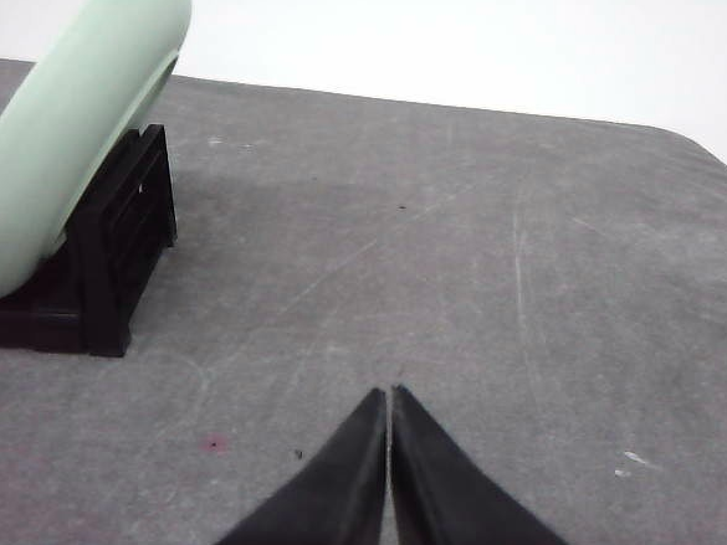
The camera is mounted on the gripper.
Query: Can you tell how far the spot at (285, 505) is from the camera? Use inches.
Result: It's 3.0 in away.
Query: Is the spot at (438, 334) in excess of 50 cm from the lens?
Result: No.
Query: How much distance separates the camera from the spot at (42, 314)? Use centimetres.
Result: Close to 27.3 cm.
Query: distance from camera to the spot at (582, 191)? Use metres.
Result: It's about 0.513 m away.
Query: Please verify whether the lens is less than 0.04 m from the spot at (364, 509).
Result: No.
